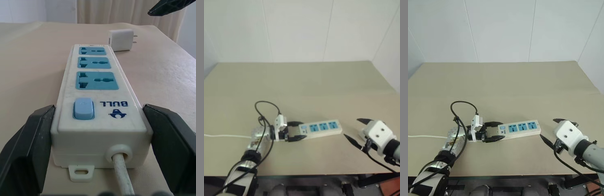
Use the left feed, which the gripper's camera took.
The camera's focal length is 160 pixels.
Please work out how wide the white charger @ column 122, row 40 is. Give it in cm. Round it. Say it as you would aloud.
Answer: five centimetres
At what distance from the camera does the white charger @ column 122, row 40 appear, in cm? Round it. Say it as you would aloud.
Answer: thirty centimetres
